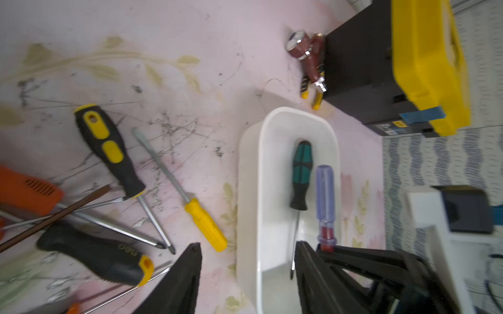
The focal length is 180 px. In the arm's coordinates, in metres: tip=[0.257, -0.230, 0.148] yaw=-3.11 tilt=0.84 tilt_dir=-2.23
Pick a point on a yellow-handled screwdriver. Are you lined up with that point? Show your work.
Yellow-handled screwdriver: pixel (205, 224)
Going straight down, the gripper lands at: (180, 214)
Gap right in the picture: about 0.024 m
Gap up in the picture: about -0.012 m
Picture right, in the arm's axes = (cos(yaw), sin(yaw)) = (cos(-3.11), sin(-3.11)) = (-1.000, -0.032)
Picture up, in the arm's axes = (-sin(yaw), cos(yaw)) = (0.032, -1.000)
Move = gap right * picture right + gap up * picture up = 0.024 * (-1.000, -0.032) + (-0.012) * (0.032, -1.000) = (-0.024, 0.011) m
Target = tip + move = (0.257, -0.230) + (-0.024, 0.011) = (0.233, -0.219) m
Length of the move = sqrt((-0.024)^2 + 0.011^2) = 0.026 m
Lined up (within 0.02 m)? 0.026 >= 0.02, so no
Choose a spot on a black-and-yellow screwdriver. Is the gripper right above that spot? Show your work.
Black-and-yellow screwdriver: pixel (109, 146)
Going straight down, the gripper lands at: (180, 214)
Gap right in the picture: about -0.070 m
Gap up in the picture: about 0.062 m
Picture right, in the arm's axes = (cos(yaw), sin(yaw)) = (cos(-3.11), sin(-3.11)) = (-1.000, -0.032)
Picture up, in the arm's axes = (-sin(yaw), cos(yaw)) = (0.032, -1.000)
Move = gap right * picture right + gap up * picture up = -0.070 * (-1.000, -0.032) + 0.062 * (0.032, -1.000) = (0.072, -0.060) m
Target = tip + move = (0.257, -0.230) + (0.072, -0.060) = (0.329, -0.290) m
Length of the move = sqrt(0.072^2 + (-0.060)^2) = 0.094 m
Lined up (within 0.02 m)? 0.094 >= 0.02, so no
